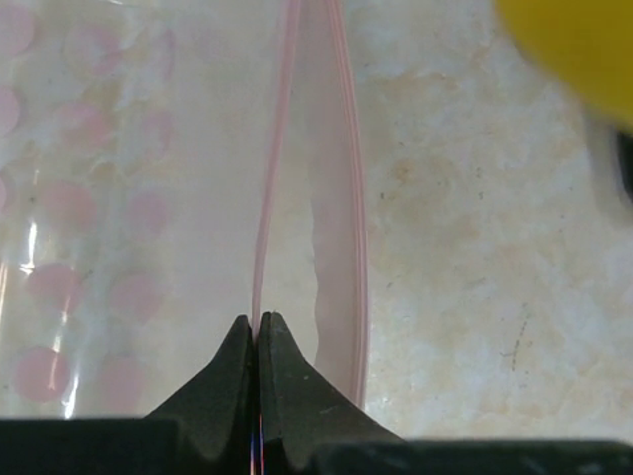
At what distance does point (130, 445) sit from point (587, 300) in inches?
14.33

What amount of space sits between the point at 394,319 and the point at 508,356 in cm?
7.3

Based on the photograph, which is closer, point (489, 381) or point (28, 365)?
point (28, 365)

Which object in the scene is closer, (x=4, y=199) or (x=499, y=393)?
(x=4, y=199)

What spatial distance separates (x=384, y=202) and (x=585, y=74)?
23.7cm

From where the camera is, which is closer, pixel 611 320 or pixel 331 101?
pixel 331 101

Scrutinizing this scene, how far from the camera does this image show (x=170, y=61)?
290 mm

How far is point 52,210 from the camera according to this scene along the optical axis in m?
0.266

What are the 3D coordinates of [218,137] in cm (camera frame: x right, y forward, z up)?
(-5.1, 29.4, 5.2)

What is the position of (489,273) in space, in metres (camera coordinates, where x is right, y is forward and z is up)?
(0.096, 0.335, -0.021)

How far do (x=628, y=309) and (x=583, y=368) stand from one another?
4.8 cm

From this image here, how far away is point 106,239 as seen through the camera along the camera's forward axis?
10.72 inches

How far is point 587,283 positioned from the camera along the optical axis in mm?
354

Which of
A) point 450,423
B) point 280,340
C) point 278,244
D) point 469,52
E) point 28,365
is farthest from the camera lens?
point 469,52

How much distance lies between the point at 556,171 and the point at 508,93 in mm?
54

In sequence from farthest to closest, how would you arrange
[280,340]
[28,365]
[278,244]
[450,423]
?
[450,423], [278,244], [28,365], [280,340]

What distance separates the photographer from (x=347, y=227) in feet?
1.021

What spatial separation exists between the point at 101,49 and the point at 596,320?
1.039ft

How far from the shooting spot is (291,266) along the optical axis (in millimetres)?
300

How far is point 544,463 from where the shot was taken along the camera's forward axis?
34mm

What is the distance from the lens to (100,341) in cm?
26.7

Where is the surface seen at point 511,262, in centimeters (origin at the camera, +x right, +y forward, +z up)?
(11.0, 34.0, -1.4)

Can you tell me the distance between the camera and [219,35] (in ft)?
0.982
